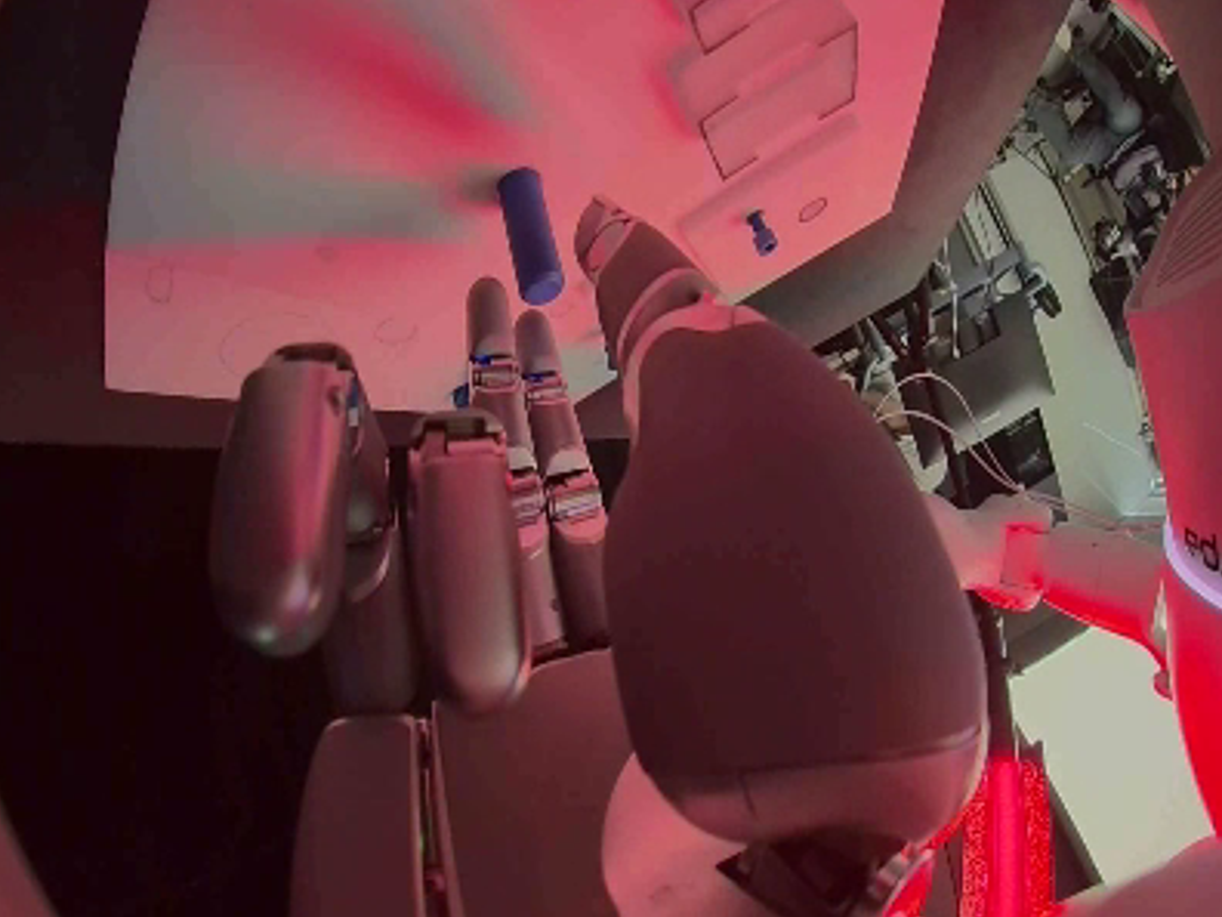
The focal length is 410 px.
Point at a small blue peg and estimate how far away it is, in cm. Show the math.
Location: (532, 233)
Endpoints: (515, 172), (546, 304)
Span in pixels = √((546 − 515)² + (304 − 172)²) = 136 px
Actual span ≈ 4.1 cm
Distance = focal length × actual span / span in pixels = 410 × 4.1 / 136 = 12.4 cm
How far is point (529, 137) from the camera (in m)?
0.135
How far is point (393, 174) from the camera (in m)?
0.120
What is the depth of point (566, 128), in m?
0.140
